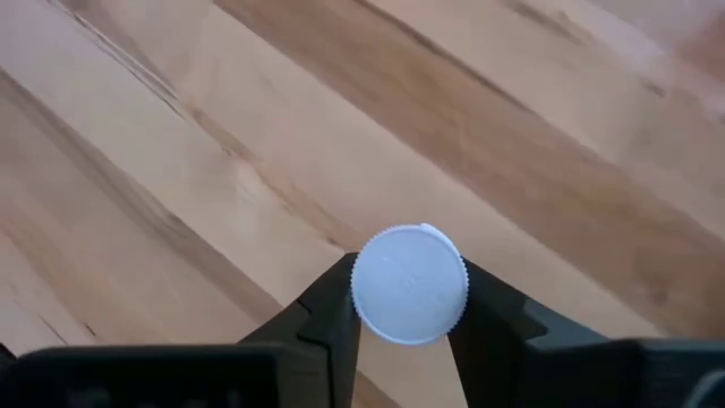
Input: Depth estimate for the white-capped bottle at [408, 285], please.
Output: 8.0 cm
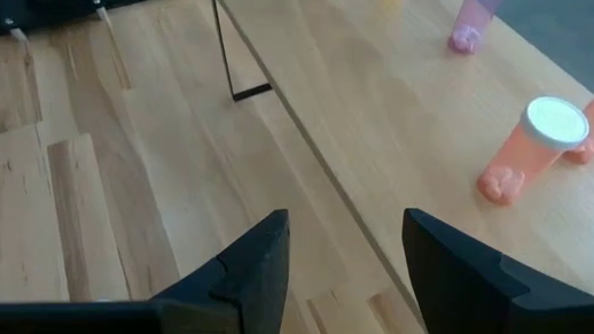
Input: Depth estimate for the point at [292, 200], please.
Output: 37.5 cm
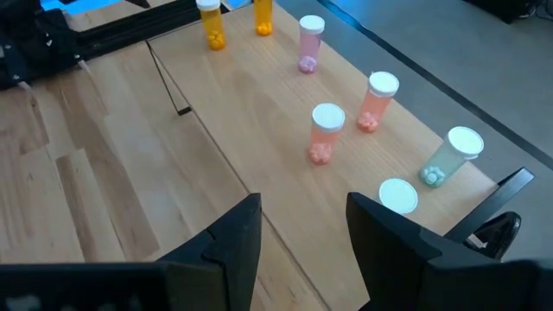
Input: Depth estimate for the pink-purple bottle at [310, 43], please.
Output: 31.1 cm
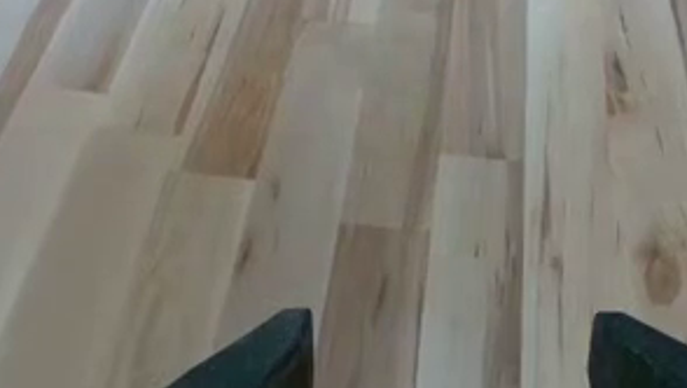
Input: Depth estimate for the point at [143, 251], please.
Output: 35.8 cm
